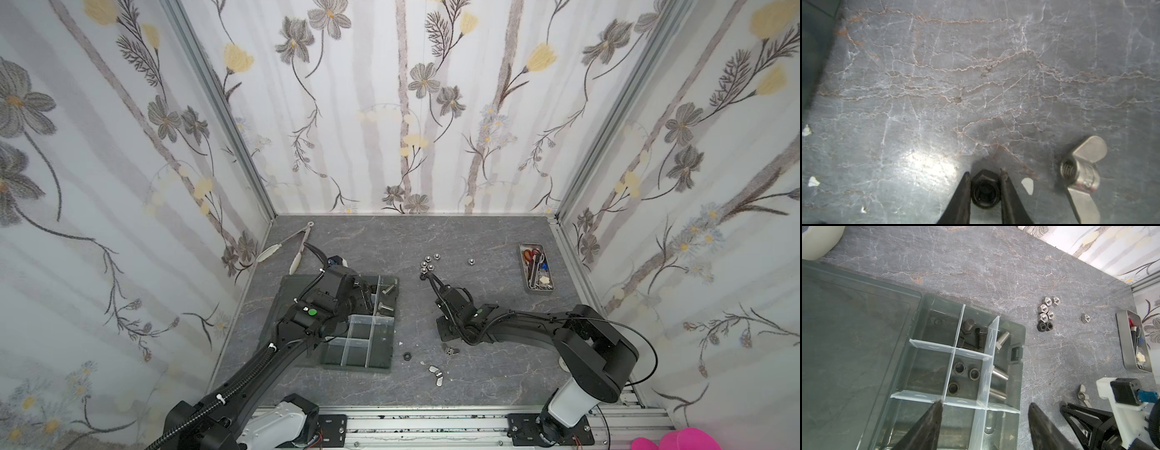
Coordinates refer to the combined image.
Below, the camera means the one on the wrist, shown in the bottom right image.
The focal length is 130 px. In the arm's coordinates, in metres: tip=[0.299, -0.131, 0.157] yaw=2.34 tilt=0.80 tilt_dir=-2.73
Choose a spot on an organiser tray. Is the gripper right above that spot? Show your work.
Organiser tray: at (1019, 373)
Spot straight below the gripper: (956, 388)
Gap right in the image ≈ 0.108 m
Gap up in the image ≈ 0.024 m
Image right, in the arm's axes = (cos(yaw), sin(yaw)) = (cos(2.34), sin(2.34)) = (-0.696, 0.718)
Image up, in the arm's axes = (-sin(yaw), cos(yaw)) = (-0.718, -0.696)
Move = gap right × image right + gap up × image up = 0.108 × (-0.696, 0.718) + 0.024 × (-0.718, -0.696) = (-0.092, 0.061) m
New position = tip + move = (0.299, -0.131) + (-0.092, 0.061) = (0.207, -0.070) m
Length of the move = √((-0.092)² + 0.061²) = 0.110 m
Lined up (within 0.02 m)? 0.110 ≥ 0.02, so no
